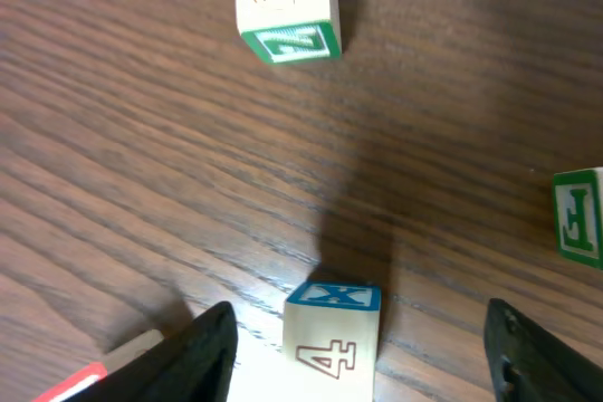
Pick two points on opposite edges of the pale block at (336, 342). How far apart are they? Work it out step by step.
Physical span ~ 2.8 cm
Edge pixels: (284, 339), (377, 346)
Span in the image = sqrt((377 - 284)**2 + (346 - 339)**2) = 93 px
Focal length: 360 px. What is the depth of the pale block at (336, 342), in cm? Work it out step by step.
Distance from the camera = focal length * physical span / span in the image = 360 * 2.8 / 93 = 10.8 cm
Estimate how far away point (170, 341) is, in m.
0.07
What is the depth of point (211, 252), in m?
0.14
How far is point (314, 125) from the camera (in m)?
0.14
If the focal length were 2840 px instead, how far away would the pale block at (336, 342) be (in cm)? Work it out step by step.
Distance from the camera = focal length * physical span / span in the image = 2840 * 2.8 / 93 = 85.5 cm
